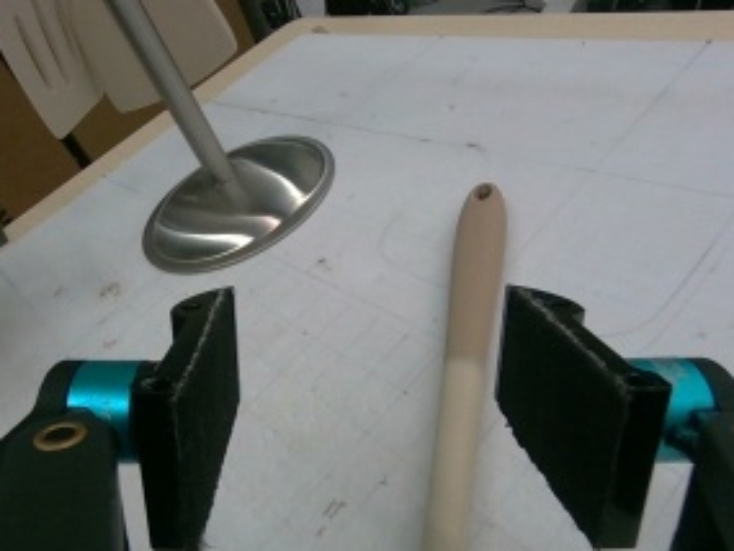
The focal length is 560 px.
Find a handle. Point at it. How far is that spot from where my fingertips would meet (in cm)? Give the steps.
Where the fingertips would meet: at (356, 340), depth ≈ 11.2 cm
Handle: at (464, 348), depth ≈ 21.6 cm
Ahead = object depth − fingertip depth = 21.6 − 11.2 = 10.4 cm
Right of the fingertips ≈ 5.0 cm
Down from the fingertips ≈ 0.9 cm
Total distance = √(ahead² + right² + down²) = √(10.4² + 5.0² + 0.9²) = 11.6 cm
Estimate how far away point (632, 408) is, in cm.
6.7
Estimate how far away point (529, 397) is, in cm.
9.2
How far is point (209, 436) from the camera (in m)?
0.085
